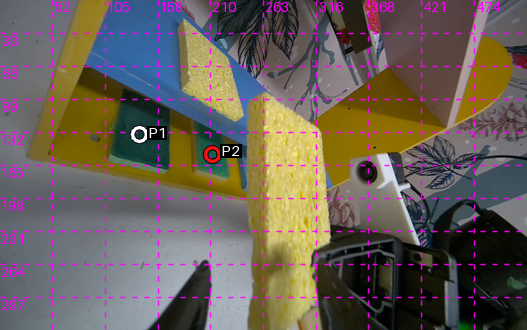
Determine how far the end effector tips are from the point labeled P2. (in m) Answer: Approximately 0.278 m
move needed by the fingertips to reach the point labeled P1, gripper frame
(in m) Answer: 0.169 m left, 0.004 m up, 0.181 m forward
